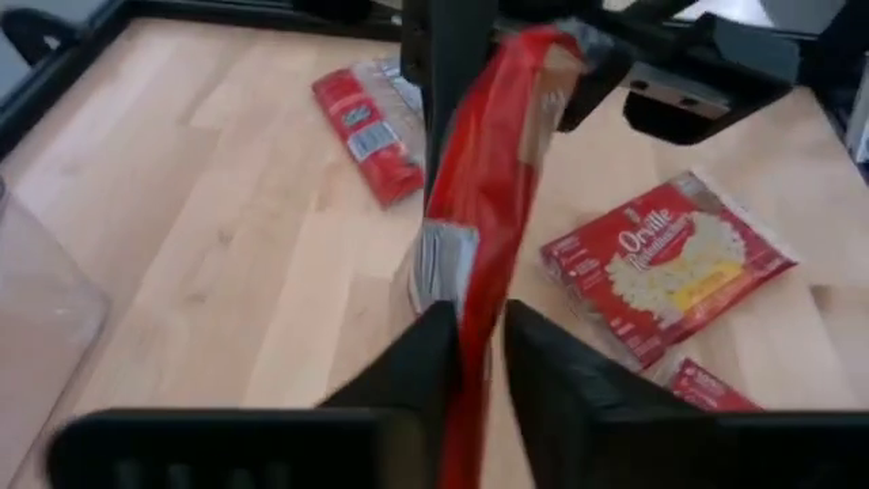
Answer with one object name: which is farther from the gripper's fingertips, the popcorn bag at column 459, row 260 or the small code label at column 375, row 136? small code label
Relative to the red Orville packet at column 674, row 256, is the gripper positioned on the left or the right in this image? left
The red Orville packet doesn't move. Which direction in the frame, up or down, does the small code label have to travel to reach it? down
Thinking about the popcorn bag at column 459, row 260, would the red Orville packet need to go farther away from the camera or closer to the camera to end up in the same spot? closer
